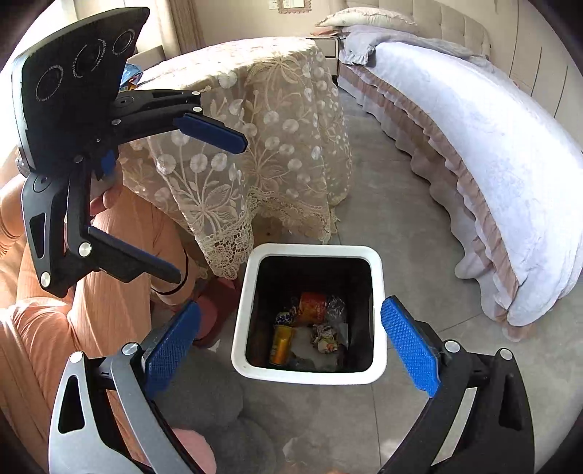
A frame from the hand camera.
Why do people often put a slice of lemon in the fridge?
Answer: It can help freshen the air inside and cover up unpleasant smells.
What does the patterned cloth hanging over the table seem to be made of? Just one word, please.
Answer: Lace
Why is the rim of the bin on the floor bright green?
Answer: It isn't green; the rim is white.
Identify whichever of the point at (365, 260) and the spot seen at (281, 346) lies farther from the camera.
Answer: The spot seen at (281, 346)
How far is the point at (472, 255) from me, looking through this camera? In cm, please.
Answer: Approx. 47.1 centimeters
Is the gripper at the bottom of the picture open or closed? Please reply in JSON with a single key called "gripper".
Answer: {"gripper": "open"}
